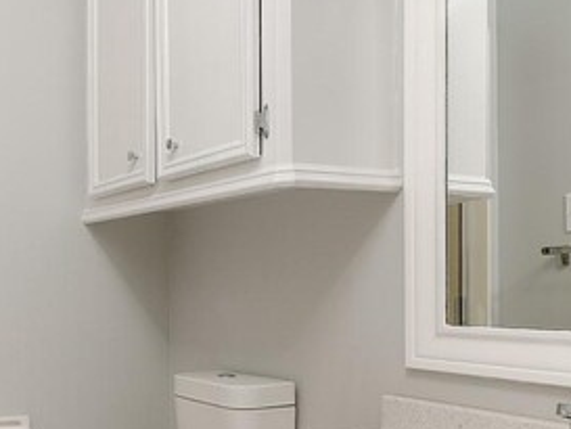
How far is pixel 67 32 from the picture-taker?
2.32 metres

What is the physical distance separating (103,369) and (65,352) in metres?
0.14

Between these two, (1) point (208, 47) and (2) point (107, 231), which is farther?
(2) point (107, 231)

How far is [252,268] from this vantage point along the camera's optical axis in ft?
6.74

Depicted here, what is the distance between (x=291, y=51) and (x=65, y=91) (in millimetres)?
1052

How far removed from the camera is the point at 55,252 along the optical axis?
2.25m

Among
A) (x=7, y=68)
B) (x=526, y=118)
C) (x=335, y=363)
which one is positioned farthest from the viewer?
(x=7, y=68)

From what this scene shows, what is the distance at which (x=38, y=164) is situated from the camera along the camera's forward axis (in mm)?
2238

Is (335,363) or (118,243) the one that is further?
(118,243)

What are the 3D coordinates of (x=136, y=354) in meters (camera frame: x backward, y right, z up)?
(-2.38, -0.47, -0.45)

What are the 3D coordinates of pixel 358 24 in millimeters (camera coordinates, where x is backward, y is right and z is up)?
(-1605, 140, 376)

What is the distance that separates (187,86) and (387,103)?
0.45 m

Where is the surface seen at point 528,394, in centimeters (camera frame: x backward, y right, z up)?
(-136, 41, -31)

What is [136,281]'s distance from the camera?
2.40 meters

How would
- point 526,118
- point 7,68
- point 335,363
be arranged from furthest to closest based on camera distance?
point 7,68
point 335,363
point 526,118

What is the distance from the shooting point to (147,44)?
1.93m

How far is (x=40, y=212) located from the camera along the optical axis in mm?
2227

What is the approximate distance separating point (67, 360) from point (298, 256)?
0.84 metres

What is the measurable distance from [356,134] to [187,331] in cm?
102

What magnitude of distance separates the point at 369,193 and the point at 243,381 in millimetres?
587

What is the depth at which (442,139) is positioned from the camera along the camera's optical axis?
1.55 m

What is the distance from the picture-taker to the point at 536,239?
1.42 meters

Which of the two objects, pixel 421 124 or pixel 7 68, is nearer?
pixel 421 124
